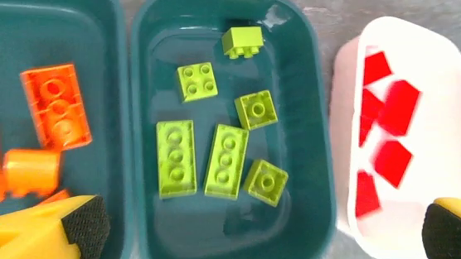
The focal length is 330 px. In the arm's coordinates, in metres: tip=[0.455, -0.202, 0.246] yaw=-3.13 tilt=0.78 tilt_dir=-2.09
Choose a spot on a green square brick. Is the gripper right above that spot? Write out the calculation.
Green square brick: at (196, 78)
Spot straight below the gripper: (158, 177)
Gap right in the picture ≈ 0.028 m
Gap up in the picture ≈ 0.089 m
Picture right, in the arm's axes = (cos(yaw), sin(yaw)) = (cos(-3.13), sin(-3.13)) = (-1.000, -0.012)
Picture up, in the arm's axes = (-sin(yaw), cos(yaw)) = (0.012, -1.000)
Move = gap right × picture right + gap up × picture up = 0.028 × (-1.000, -0.012) + 0.089 × (0.012, -1.000) = (-0.027, -0.089) m
New position = tip + move = (0.455, -0.202) + (-0.027, -0.089) = (0.428, -0.291) m
Length of the move = √((-0.027)² + (-0.089)²) = 0.093 m
Lined up (within 0.02 m)? 0.093 ≥ 0.02, so no
